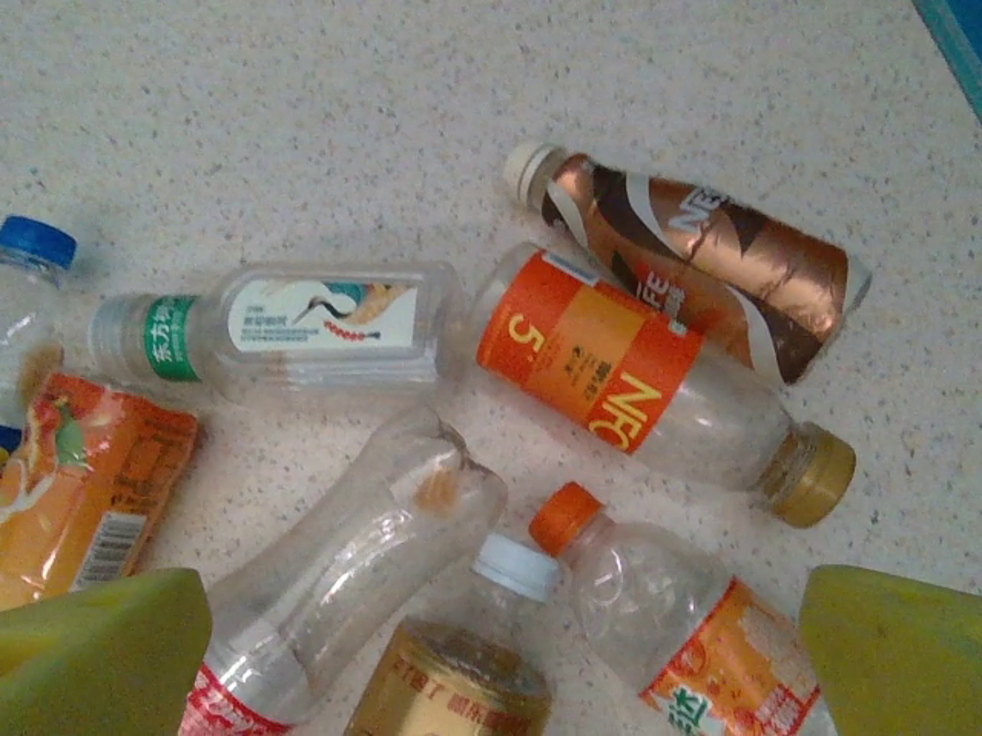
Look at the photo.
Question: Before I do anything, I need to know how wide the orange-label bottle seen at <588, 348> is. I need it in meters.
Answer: 0.053 m

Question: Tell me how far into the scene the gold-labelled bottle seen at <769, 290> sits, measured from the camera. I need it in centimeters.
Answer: 22.7 cm

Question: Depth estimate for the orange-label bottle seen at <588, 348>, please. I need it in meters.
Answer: 0.228 m

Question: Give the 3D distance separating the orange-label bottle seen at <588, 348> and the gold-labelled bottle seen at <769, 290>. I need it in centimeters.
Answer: 7.2 cm

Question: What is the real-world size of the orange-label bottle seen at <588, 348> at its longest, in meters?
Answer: 0.075 m

